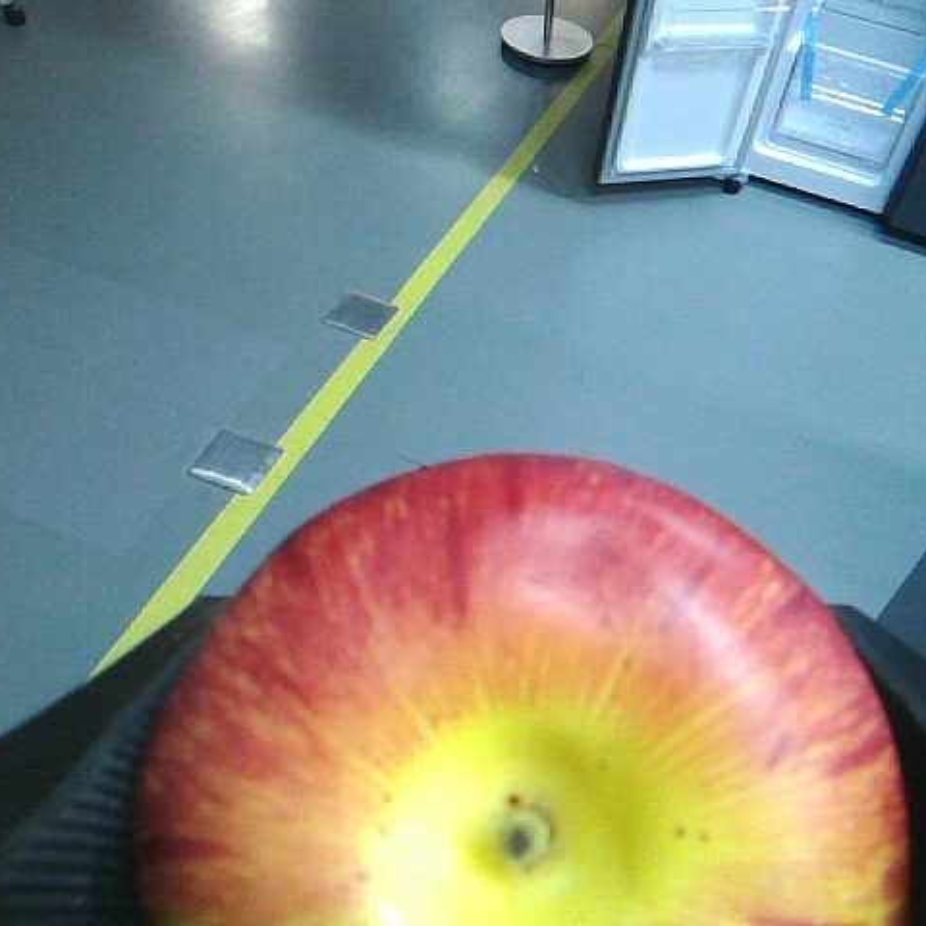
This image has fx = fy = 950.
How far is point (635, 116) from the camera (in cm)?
216.7
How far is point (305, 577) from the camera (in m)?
0.09
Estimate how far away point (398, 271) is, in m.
2.05
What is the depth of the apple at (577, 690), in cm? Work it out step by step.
Actual span ~ 6.7 cm
Endpoints: (172, 690), (874, 690)
Span in the image = 874 - 172 = 702 px
Depth = focal length * actual span / span in the image = 950 * 6.7 / 702 = 9.1 cm
